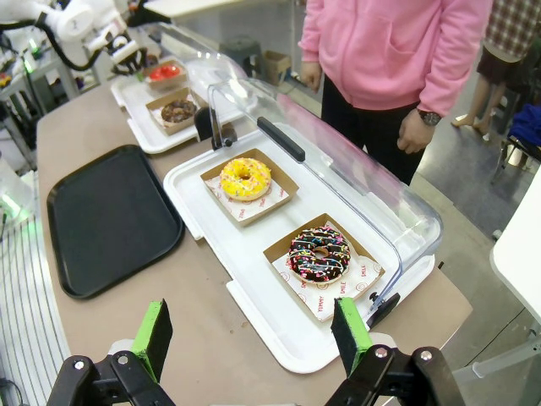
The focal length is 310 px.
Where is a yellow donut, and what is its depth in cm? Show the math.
Position in the image: (245, 178)
Edge pixels: (221, 179), (270, 179)
Size in pixels = 270 − 221 = 49 px
Real size ≈ 8.9 cm
Distance = focal length × real size ÷ size in pixels = 310 × 8.9 ÷ 49 = 56.3 cm
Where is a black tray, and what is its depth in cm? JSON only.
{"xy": [115, 222], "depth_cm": 54.4}
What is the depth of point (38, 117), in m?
2.044
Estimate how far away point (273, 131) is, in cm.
36.9
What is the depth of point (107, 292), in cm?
45.4
